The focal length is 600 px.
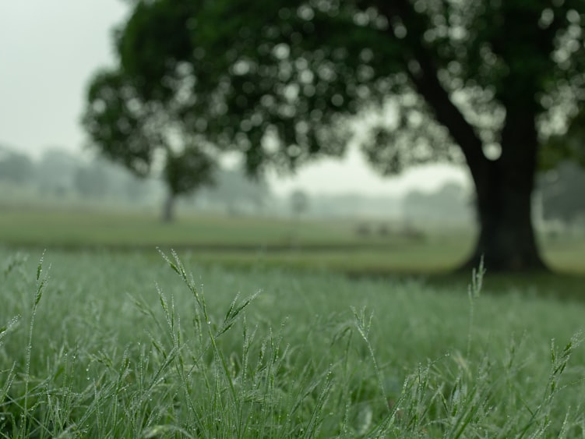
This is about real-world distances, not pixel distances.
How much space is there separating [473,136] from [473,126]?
4.55ft

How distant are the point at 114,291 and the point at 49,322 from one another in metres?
1.52

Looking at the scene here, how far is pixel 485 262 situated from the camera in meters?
19.6

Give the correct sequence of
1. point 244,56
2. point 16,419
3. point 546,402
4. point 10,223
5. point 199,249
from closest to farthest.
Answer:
point 546,402 < point 16,419 < point 244,56 < point 199,249 < point 10,223

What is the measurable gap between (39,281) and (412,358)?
8.23 feet

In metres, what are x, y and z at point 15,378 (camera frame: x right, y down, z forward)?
(-1.02, 0.59, 2.15)

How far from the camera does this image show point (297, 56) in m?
15.9

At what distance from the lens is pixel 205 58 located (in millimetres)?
16806

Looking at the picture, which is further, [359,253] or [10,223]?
[10,223]

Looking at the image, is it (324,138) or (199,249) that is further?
(199,249)

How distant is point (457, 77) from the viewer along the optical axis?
2034cm

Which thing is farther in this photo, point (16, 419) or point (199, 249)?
point (199, 249)

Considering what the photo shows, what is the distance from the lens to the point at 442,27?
1726 cm

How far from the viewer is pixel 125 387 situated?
4.67 ft

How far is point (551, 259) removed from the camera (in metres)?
33.5

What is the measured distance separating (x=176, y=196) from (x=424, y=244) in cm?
2754

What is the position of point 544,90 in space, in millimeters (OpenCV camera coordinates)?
(6255, -3223, 15259)

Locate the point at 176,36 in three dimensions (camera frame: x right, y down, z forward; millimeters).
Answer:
(-3893, -6139, 19806)

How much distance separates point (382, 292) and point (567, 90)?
15614mm

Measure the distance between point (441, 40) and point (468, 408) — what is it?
53.5ft

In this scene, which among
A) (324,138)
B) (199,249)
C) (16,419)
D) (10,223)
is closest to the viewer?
(16,419)

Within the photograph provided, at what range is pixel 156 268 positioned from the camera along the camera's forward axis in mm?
6571

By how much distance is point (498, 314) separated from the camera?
5.74 metres
